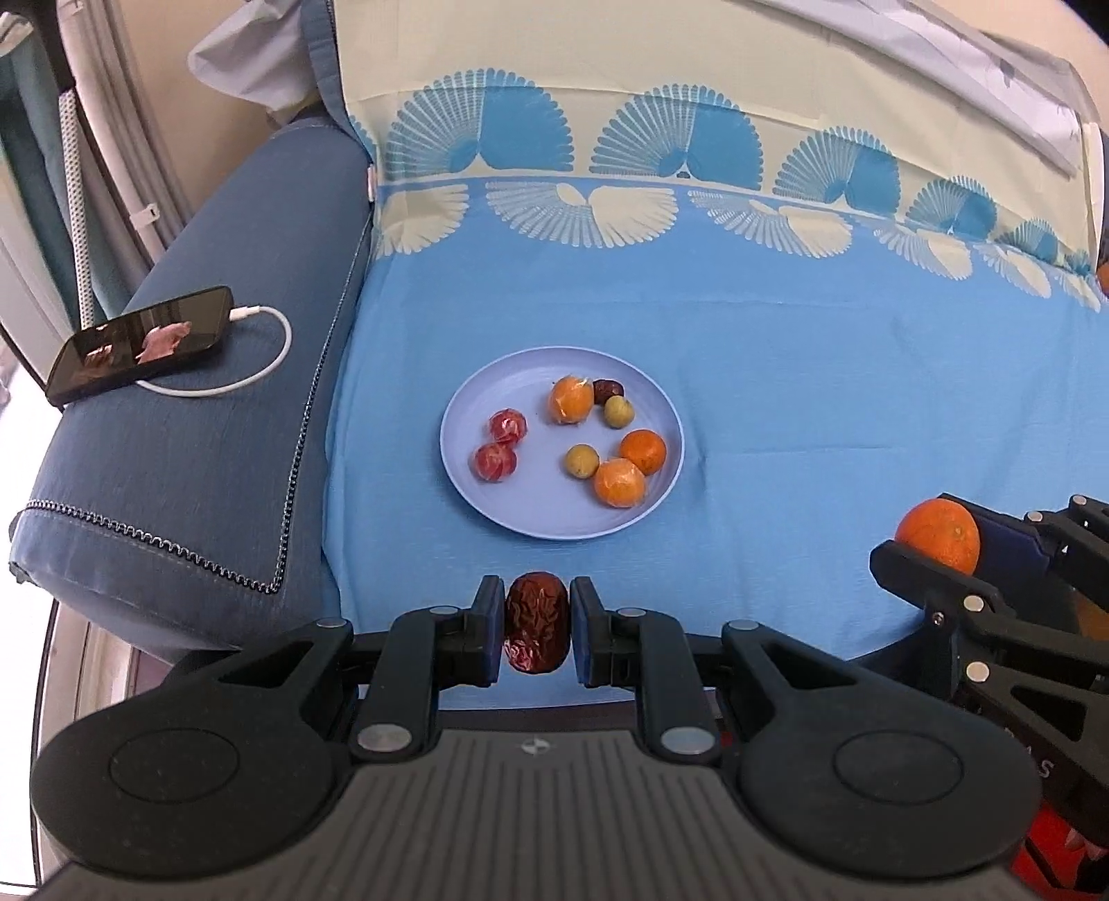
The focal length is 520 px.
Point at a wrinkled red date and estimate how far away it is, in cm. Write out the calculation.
Position in the image: (537, 605)
Edge pixels: (537, 572), (537, 674)
Span in pixels = 674 - 572 = 102 px
Physical span: about 2.8 cm
Depth = focal length * physical span / span in pixels = 520 * 2.8 / 102 = 14.3 cm
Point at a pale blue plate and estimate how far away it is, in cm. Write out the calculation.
Position in the image: (540, 502)
Edge pixels: (440, 443), (683, 443)
Span in pixels = 683 - 440 = 243 px
Physical span: about 19.6 cm
Depth = focal length * physical span / span in pixels = 520 * 19.6 / 243 = 41.9 cm
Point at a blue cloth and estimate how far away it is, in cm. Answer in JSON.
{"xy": [845, 389], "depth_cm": 46.6}
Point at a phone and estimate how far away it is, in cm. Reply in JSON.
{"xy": [159, 339], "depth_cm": 27.8}
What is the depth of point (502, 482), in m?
0.405
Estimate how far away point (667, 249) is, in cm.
60.0
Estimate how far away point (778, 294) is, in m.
0.552
